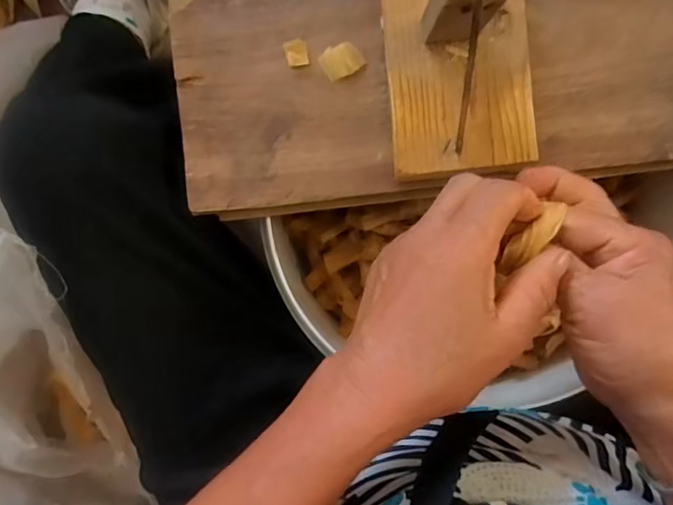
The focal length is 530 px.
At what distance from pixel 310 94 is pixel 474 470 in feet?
0.829

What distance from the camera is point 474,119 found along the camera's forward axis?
33.3cm

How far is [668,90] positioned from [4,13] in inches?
29.81

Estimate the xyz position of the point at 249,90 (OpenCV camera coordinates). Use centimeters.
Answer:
(-5.9, -11.1, 35.8)

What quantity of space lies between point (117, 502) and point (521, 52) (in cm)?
51.1

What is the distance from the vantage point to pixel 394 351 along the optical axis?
23.2cm

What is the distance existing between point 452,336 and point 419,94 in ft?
0.566

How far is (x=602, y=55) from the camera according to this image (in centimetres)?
35.0

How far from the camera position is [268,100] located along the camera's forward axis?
1.171 ft

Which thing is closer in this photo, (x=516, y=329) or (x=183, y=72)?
(x=516, y=329)

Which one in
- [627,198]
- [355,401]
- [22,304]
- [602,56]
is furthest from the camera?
[627,198]

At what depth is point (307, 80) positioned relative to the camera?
357 mm

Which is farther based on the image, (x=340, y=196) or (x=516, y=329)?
(x=340, y=196)

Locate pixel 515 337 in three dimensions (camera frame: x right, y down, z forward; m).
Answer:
(0.081, 0.038, 0.239)

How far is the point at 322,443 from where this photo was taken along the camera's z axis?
0.754 feet

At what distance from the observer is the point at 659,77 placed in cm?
34.9

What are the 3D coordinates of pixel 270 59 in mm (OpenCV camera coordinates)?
(-45, -132, 358)

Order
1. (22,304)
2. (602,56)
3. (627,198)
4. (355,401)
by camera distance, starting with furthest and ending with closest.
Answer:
(627,198) > (602,56) > (22,304) > (355,401)

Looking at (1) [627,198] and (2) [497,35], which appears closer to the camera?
(2) [497,35]

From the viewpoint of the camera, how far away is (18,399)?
0.450 metres

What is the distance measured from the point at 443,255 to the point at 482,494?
5.31 inches

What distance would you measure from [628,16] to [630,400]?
25.1 centimetres

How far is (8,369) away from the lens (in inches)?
17.40
